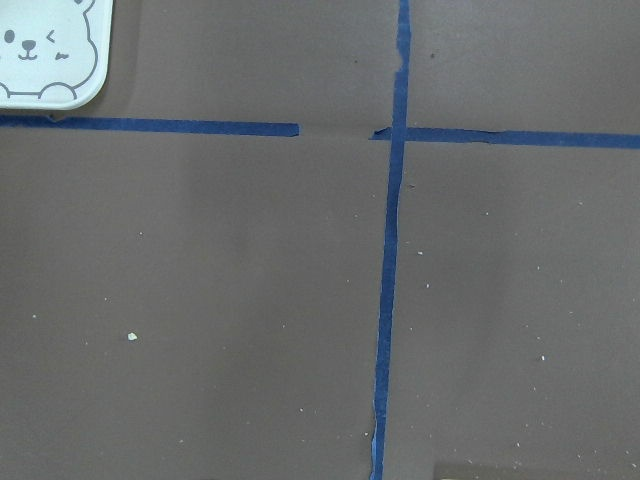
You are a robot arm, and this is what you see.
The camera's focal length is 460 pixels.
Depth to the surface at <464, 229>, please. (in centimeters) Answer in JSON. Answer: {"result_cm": 32.7}
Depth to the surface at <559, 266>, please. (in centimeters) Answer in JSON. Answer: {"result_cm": 32.0}
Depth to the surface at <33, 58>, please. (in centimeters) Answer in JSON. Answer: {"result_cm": 36.3}
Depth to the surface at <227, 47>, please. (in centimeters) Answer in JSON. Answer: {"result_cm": 34.9}
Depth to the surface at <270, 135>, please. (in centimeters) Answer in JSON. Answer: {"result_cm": 34.4}
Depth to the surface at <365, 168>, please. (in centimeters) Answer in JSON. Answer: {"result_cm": 33.6}
